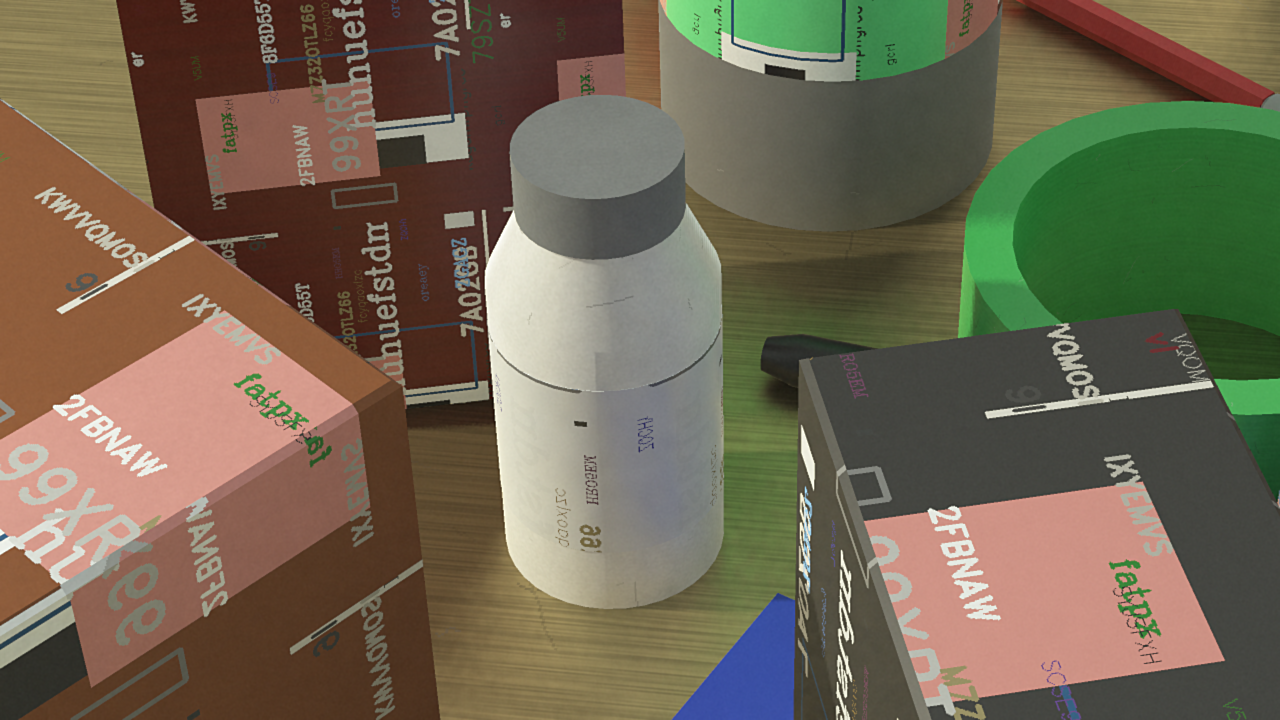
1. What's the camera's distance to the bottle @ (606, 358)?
Roughly 462 millimeters.
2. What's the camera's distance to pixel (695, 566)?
Roughly 504 millimeters.
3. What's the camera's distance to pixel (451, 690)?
Roughly 488 millimeters.
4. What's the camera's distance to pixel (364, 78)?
Roughly 492 millimeters.
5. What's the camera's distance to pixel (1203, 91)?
Roughly 617 millimeters.
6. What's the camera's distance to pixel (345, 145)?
Roughly 501 millimeters.
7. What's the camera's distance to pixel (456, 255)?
Roughly 521 millimeters.
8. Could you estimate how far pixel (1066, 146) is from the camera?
Roughly 528 millimeters.
